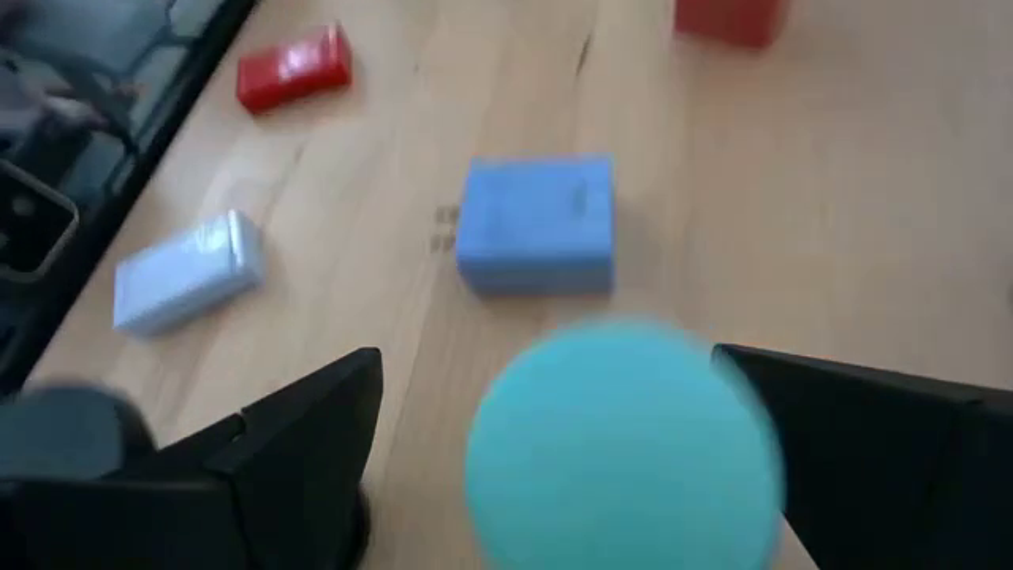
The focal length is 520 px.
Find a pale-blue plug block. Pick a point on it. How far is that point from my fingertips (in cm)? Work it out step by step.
Where the fingertips would meet: at (554, 371), depth ≈ 10.9 cm
Pale-blue plug block: at (535, 222), depth ≈ 18.1 cm
Forward = object depth − fingertip depth = 18.1 − 10.9 = 7.2 cm
Right of the fingertips ≈ 0.1 cm
Down from the fingertips ≈ -4.0 cm
Straight-line distance = √(forward² + right² + down²) = √(7.2² + 0.1² + (-4.0)²) = 8.2 cm
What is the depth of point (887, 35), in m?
0.220
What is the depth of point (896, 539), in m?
0.064
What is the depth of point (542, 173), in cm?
18.9
